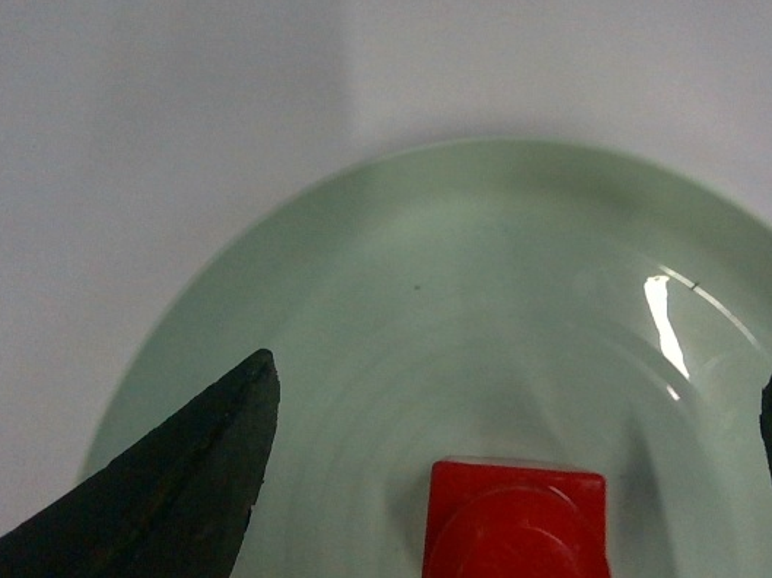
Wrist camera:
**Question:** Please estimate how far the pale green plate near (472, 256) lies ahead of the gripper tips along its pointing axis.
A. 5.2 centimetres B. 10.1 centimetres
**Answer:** A.

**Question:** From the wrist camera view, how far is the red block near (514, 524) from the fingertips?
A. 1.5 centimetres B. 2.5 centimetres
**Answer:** B.

